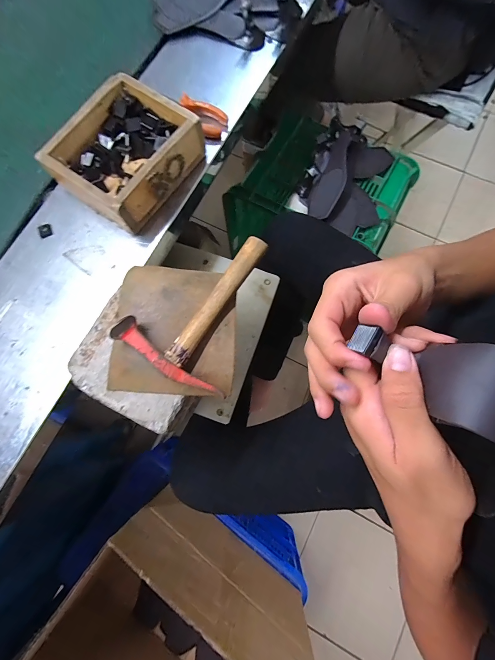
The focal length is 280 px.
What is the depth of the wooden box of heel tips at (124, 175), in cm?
41.7
